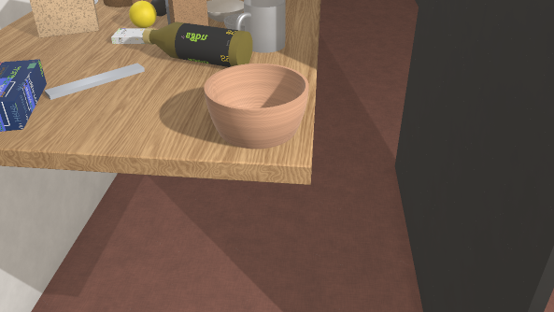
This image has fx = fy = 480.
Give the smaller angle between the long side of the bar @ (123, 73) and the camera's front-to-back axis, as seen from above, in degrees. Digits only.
50
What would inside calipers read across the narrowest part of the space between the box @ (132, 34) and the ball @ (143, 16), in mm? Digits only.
23
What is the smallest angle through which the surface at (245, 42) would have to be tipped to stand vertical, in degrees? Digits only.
0
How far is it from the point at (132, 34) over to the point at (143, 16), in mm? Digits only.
59
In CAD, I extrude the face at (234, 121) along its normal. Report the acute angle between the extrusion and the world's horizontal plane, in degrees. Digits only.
8
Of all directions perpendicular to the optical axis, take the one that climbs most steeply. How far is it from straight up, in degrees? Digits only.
35
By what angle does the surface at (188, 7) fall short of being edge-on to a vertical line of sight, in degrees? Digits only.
0
